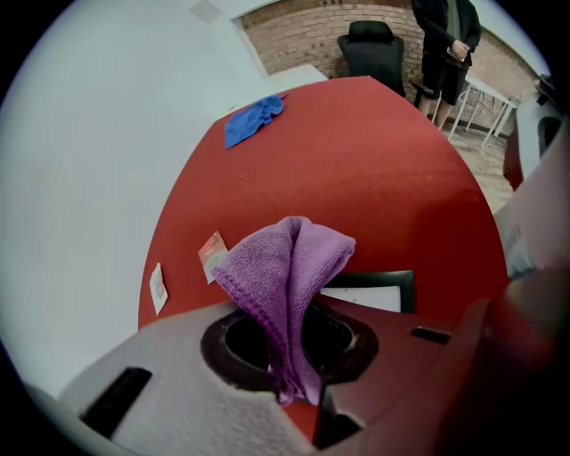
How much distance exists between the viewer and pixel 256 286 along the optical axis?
2.76 inches

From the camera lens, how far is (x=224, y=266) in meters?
0.072

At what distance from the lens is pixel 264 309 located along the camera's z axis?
0.064m

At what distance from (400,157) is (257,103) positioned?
55.2 cm

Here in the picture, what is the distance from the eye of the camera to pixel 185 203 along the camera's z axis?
0.311 m

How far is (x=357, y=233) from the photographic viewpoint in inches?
5.85

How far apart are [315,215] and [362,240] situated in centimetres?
6.6

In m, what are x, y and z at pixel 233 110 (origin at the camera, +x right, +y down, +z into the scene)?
(-0.270, -0.610, 0.550)

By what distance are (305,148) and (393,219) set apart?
198mm

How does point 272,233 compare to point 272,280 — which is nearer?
point 272,280

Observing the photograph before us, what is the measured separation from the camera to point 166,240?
0.928ft

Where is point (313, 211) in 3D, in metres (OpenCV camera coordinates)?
(0.037, -0.021, 0.179)

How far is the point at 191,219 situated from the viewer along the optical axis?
0.270 metres

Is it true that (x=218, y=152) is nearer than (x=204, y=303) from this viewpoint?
No

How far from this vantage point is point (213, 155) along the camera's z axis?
0.371 metres

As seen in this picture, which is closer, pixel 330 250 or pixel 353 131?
pixel 330 250

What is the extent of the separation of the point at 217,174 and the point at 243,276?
322 mm

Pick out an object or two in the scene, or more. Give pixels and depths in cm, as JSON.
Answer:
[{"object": "folded purple cloth", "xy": [287, 267], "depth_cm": 9.5}]
